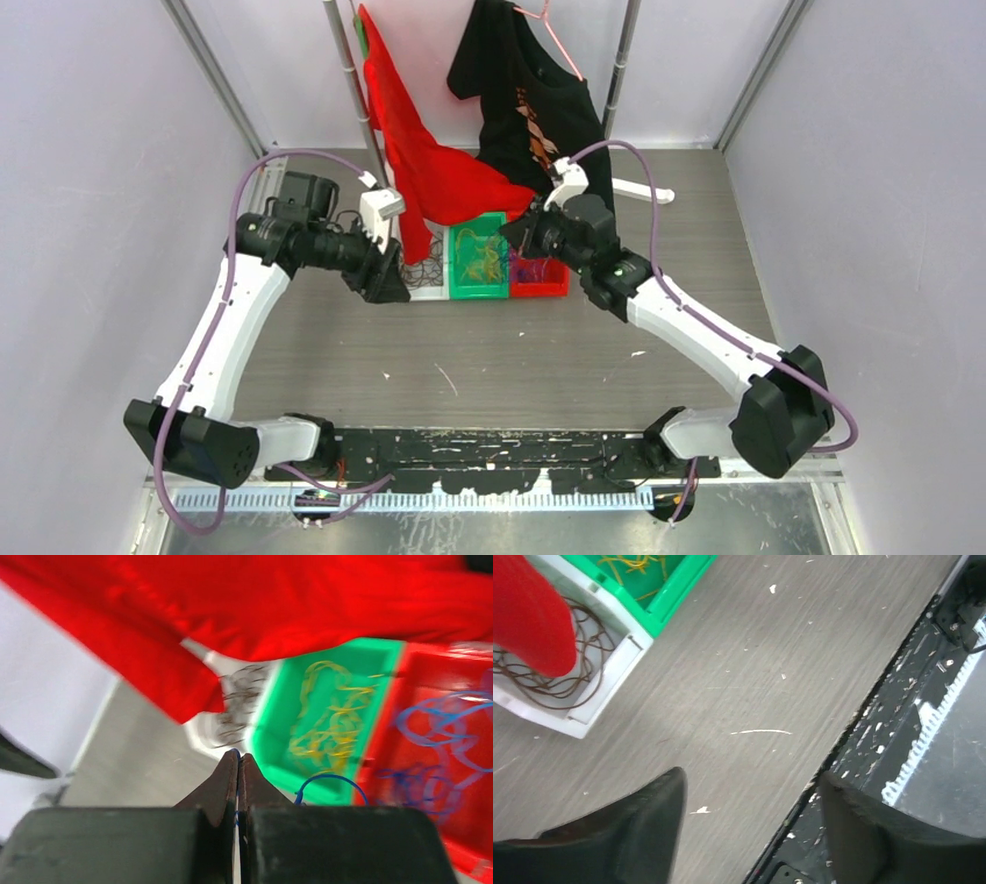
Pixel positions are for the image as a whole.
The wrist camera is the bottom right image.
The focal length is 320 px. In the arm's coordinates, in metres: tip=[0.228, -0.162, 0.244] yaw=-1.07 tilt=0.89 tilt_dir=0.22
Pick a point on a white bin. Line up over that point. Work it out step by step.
White bin: at (579, 726)
Where the gripper would land: (688, 744)
Error right in the image ≈ -0.105 m
Error up in the image ≈ 0.021 m
Image right, in the arm's axes = (cos(yaw), sin(yaw)) = (cos(-1.07), sin(-1.07)) = (0.480, -0.877)
Image up, in the arm's axes = (-sin(yaw), cos(yaw)) = (0.877, 0.480)
Move = error right × image right + error up × image up = -0.105 × (0.480, -0.877) + 0.021 × (0.877, 0.480) = (-0.032, 0.102) m
Target = tip + move = (0.228, -0.162) + (-0.032, 0.102) = (0.196, -0.060) m
Length of the move = √((-0.032)² + 0.102²) = 0.107 m
Lined up before the move (within 0.02 m)? 0.107 ≥ 0.02, so no
